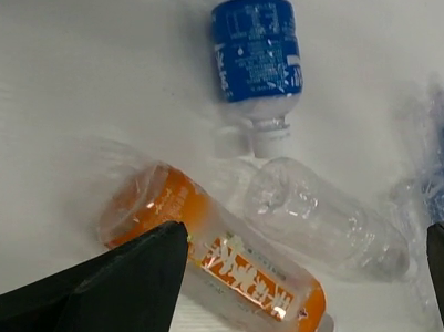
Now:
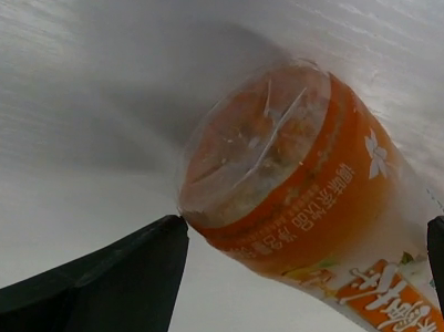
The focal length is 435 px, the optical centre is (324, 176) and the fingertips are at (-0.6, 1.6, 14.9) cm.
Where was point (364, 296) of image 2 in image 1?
[216, 263]
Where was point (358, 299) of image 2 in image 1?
[213, 266]
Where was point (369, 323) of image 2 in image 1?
[225, 284]
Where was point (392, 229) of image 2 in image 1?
[216, 219]
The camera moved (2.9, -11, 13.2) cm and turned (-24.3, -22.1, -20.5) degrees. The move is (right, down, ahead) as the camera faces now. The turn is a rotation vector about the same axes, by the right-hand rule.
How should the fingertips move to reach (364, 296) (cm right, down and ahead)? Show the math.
Match in image 1: (216, 263)
Lens distortion: small
Corrected for the turn = (216, 263) rotated by (24.3, 22.1, 20.5) degrees = (395, 64)
Shift in y = 64 − 296 = -232 px
Pixels from centre = 64 − 176 = -112 px
Depth = (focal length × move down − pixels from centre × move ahead) ÷ shift = (435 × (-11) − (-112) × 13.2) ÷ (-232) = (-4785 − (-1478.4)) ÷ (-232) = -3306.6 ÷ (-232) = 14.3 cm
Right of the camera = (x − centre x) × depth ÷ focal length = (364 − 324) × 14.3 ÷ 435 = 1.3 cm
Down from the camera = (y − centre y) × depth ÷ focal length = (296 − 176) × 14.3 ÷ 435 = 3.9 cm
Offset = (right, down, depth) − fingertips = (1.3, 3.9, 14.3) − (-0.6, 1.6, 14.9) = (1.9, 2.3, -0.6) cm
Is that point where the fingertips would close? yes
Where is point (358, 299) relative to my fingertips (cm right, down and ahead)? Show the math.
Match in image 1: (213, 266)
Lens distortion: small
Corrected for the turn = (213, 266) rotated by (24.3, 22.1, 20.5) degrees = (392, 66)
Shift in y = 66 − 299 = -233 px
Pixels from centre = 66 − 176 = -110 px
Depth = (focal length × move down − pixels from centre × move ahead) ÷ shift = (435 × (-11) − (-110) × 13.2) ÷ (-233) = (-4785 − (-1452)) ÷ (-233) = -3333 ÷ (-233) = 14.3 cm
Right of the camera = (x − centre x) × depth ÷ focal length = (358 − 324) × 14.3 ÷ 435 = 1.1 cm
Down from the camera = (y − centre y) × depth ÷ focal length = (299 − 176) × 14.3 ÷ 435 = 4.0 cm
Offset = (right, down, depth) − fingertips = (1.1, 4.0, 14.3) − (-0.6, 1.6, 14.9) = (1.7, 2.4, -0.6) cm
Is that point where the fingertips would close? maybe
